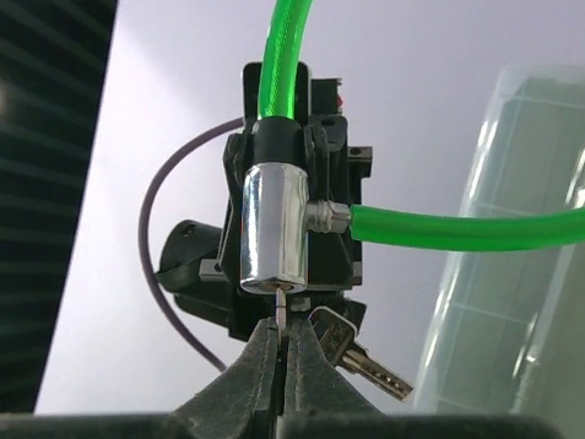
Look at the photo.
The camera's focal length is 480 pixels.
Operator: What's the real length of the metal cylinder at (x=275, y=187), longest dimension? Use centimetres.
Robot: About 4.2 cm.
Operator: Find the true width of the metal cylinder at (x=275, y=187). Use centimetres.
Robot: About 2.0 cm.
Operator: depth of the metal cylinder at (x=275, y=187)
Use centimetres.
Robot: About 15.0 cm.
